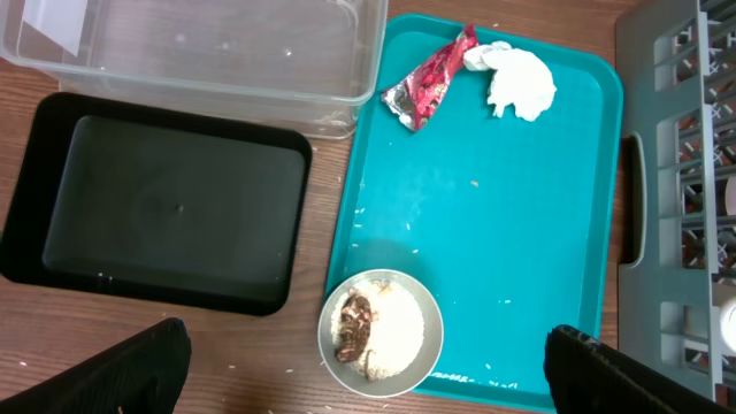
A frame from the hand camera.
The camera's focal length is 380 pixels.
Would the gripper still be short of the black tray near (154, 214) after advancing 50 centimetres in the direction it points? (Y/N)
=> N.
what move, relative to the hand itself, reaches the white tissue near (522, 85)
(in cm) Use signs: + is left and down and forward.
=> (-16.7, -1.4, +35.4)
left or right of the gripper, the teal tray near (499, 242)?
=> right
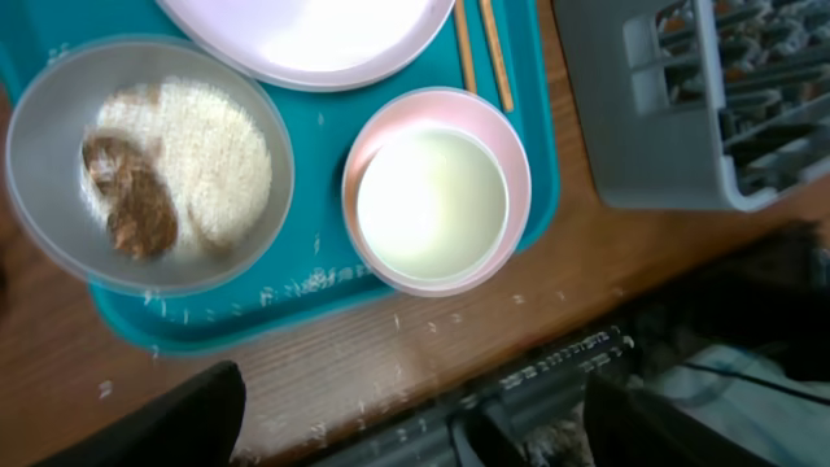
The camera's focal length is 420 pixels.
Would the gripper still be short of the teal tray near (309, 279) after advancing 11 centimetres in the direction it points? (Y/N)
=> Y.
left or right of the gripper, the teal tray near (309, 279)?
=> left
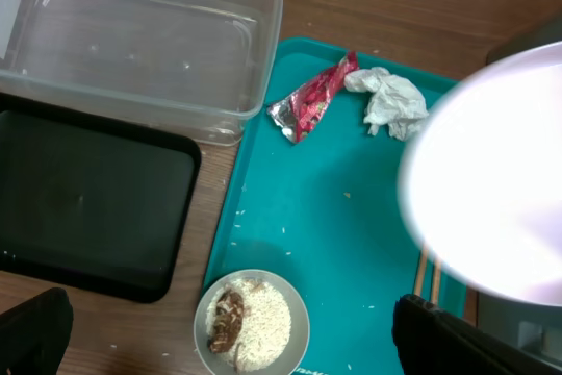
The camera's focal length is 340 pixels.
Would the gripper still be short of the red wrapper near (297, 113) after advancing 60 centimetres in the direction it points? (Y/N)
=> N.
left or right of the gripper, the red wrapper near (297, 113)?
=> right
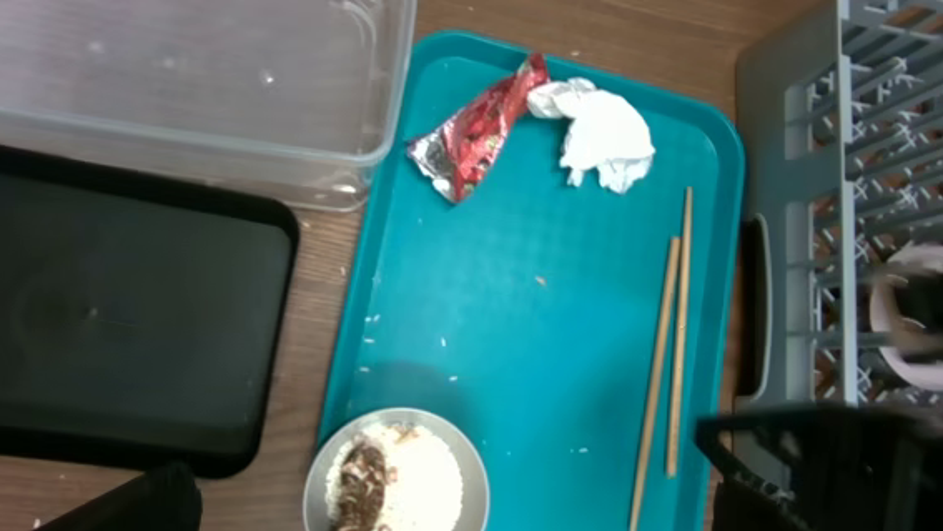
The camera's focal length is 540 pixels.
Would the gripper still be short of the white tissue near (607, 140) after advancing 52 centimetres in the direction it points? (Y/N)
=> N.
left or right of the gripper, the white tissue near (607, 140)?
=> right
